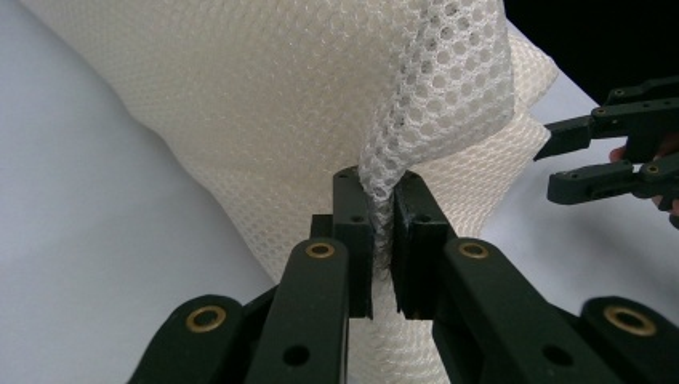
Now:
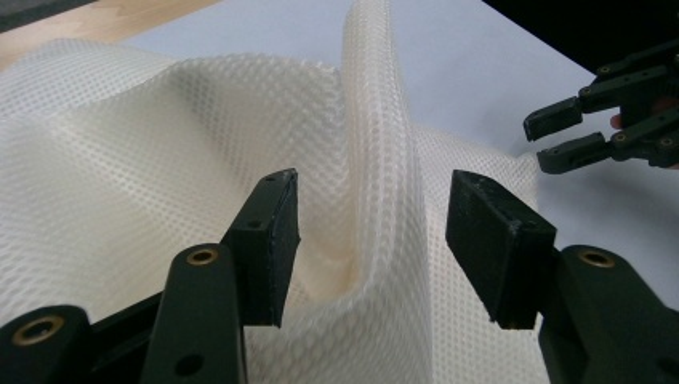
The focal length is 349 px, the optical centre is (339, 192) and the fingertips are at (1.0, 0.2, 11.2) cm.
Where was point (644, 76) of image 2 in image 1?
[666, 104]
